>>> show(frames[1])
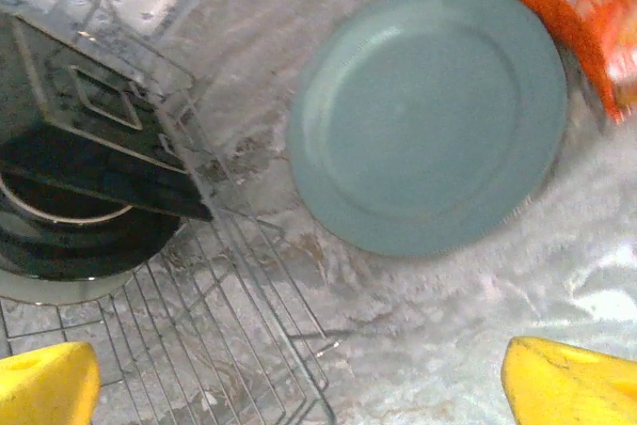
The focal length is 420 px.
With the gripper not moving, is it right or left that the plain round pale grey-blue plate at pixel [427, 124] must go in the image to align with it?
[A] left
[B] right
[A]

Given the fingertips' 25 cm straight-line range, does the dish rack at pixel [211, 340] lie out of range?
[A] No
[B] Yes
[B]

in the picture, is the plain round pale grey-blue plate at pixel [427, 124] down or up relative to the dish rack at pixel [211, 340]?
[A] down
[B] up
[B]

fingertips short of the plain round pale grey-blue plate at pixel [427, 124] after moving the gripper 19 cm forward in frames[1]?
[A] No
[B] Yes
[B]

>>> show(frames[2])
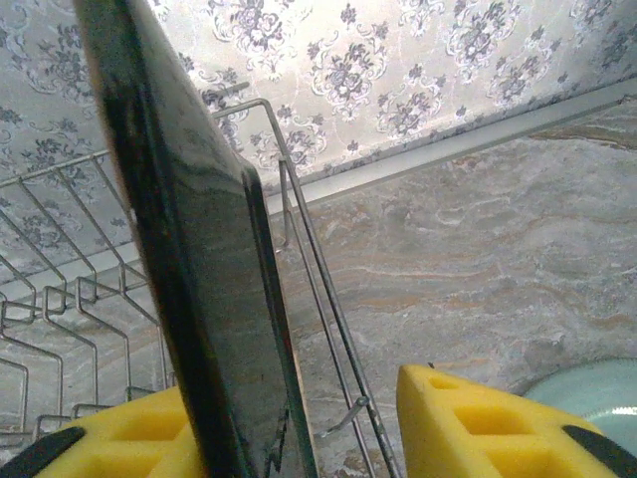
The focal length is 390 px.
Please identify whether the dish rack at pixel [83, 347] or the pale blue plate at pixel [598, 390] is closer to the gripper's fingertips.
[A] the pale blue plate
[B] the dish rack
[A]

